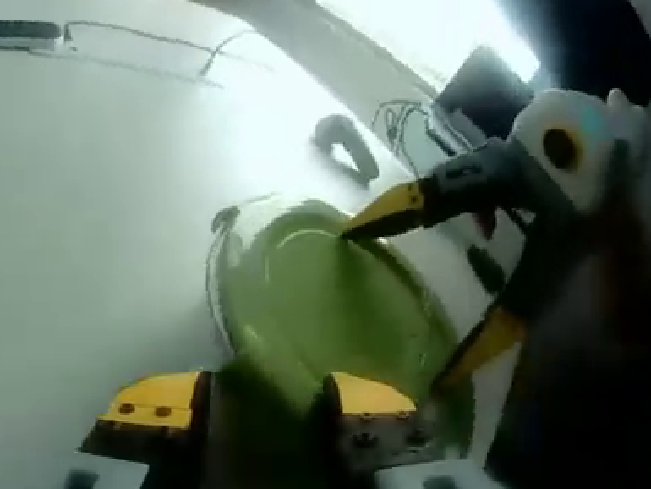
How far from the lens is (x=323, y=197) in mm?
431

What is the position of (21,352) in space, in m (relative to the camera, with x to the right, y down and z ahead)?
(-0.138, 0.055, 0.117)

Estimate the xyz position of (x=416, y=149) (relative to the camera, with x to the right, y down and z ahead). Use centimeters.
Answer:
(31.9, -31.3, 116.7)

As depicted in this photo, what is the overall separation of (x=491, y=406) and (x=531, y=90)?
32.30 inches

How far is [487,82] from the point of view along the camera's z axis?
0.804 m

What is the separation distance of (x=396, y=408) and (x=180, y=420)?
0.056 metres

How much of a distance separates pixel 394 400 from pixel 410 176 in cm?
73.5

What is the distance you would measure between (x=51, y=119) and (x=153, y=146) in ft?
0.323

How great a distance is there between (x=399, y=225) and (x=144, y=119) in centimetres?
26.0

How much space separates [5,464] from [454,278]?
55.7cm

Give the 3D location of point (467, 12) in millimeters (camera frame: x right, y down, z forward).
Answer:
(620, -885, 1134)

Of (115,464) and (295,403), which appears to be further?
(295,403)

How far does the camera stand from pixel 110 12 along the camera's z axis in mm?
452

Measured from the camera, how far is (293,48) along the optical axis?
58.60 inches

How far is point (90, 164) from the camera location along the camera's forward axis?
0.222 meters

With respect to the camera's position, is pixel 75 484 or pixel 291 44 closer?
pixel 75 484

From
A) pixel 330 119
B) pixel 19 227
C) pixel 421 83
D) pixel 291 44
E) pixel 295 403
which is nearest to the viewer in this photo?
pixel 295 403

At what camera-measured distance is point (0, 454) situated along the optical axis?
82 millimetres

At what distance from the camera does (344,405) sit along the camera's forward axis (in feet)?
0.303

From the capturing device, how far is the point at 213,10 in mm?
927

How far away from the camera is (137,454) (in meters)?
0.060

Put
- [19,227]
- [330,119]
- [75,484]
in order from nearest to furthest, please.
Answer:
1. [75,484]
2. [19,227]
3. [330,119]
